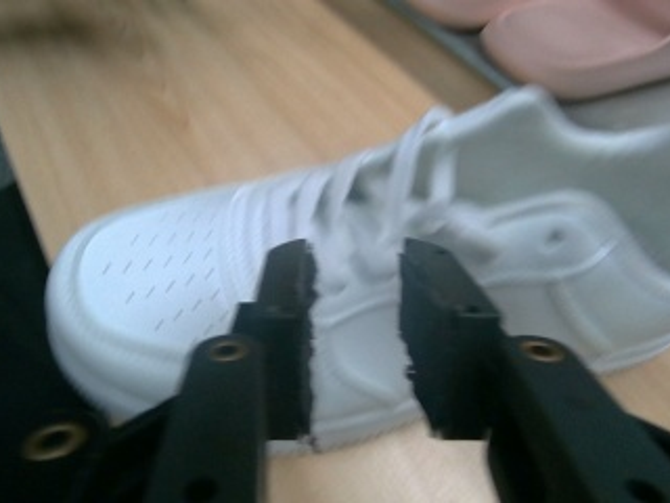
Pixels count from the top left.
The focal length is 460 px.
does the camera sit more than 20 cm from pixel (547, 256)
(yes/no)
No
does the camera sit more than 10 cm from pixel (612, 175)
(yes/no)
Yes
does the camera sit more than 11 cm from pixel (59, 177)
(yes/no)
Yes
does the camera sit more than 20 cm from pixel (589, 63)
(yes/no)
Yes
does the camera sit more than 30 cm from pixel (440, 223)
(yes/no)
No
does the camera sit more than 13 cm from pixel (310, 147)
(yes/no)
Yes
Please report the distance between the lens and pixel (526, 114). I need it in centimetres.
16.0
